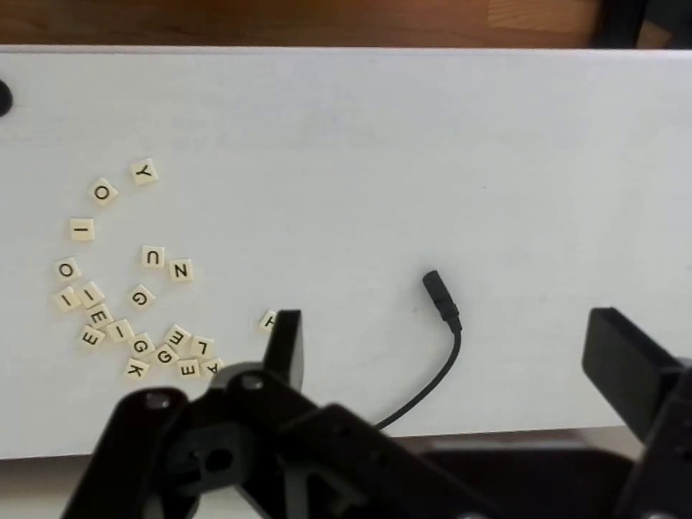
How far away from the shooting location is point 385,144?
1.472 feet

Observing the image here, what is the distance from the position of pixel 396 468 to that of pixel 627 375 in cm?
8.6

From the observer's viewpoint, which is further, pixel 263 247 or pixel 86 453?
pixel 86 453

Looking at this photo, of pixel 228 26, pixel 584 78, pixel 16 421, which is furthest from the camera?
pixel 228 26

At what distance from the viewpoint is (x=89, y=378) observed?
1.577 feet

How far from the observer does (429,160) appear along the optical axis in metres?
0.46

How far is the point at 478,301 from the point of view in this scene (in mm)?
492

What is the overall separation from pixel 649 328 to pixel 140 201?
0.48 m

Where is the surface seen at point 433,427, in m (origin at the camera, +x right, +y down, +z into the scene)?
(0.087, 0.167, 0.524)

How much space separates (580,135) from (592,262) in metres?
0.12

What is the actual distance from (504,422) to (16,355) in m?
0.46

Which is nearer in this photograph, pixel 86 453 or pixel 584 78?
pixel 584 78

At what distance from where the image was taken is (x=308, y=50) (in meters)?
0.43

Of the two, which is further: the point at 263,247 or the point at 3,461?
the point at 3,461

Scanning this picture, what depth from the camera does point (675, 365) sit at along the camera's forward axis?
4.99 inches

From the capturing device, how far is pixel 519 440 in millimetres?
539

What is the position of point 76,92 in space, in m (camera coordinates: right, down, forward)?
(-0.213, -0.132, 0.421)

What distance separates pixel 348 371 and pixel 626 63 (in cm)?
36.1

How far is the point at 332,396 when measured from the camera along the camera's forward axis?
50.6cm

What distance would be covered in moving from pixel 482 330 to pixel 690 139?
0.25m

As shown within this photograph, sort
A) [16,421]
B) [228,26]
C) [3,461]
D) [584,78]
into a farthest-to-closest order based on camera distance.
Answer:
[228,26], [3,461], [16,421], [584,78]

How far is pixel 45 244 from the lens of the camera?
0.45 metres

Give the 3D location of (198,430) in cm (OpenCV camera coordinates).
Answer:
(-3.0, 3.5, 10.9)
